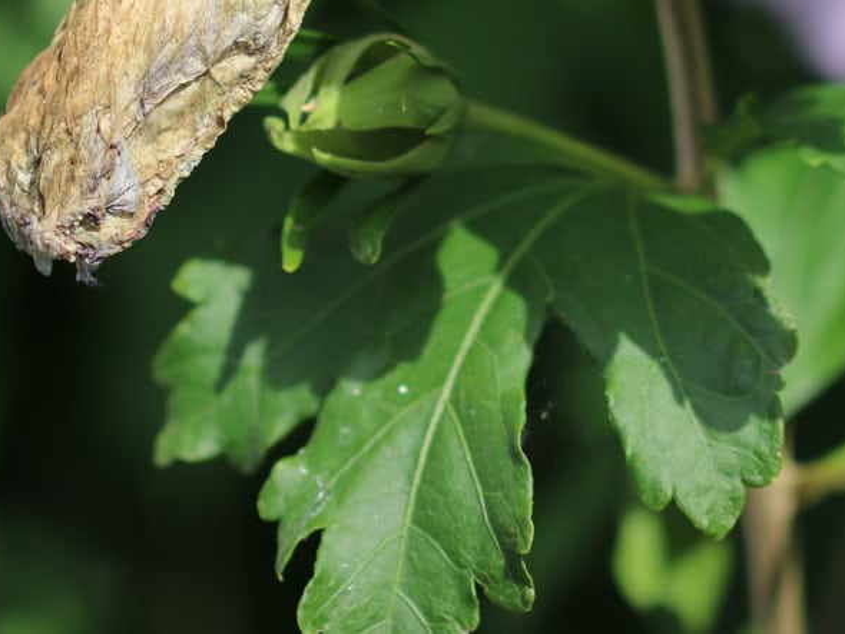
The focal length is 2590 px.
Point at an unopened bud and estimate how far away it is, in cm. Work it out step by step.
Location: (371, 110)
Edge pixels: (265, 122), (464, 99)
Size in the image = √((464 − 265)² + (122 − 99)²) = 200 px
Real size ≈ 1.7 cm
Depth = focal length × real size / size in the image = 2590 × 1.7 / 200 = 22.0 cm
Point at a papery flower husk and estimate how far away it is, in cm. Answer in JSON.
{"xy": [161, 30], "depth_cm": 19.7}
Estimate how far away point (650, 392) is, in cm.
21.8
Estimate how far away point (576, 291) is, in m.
0.225
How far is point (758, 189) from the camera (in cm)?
29.5
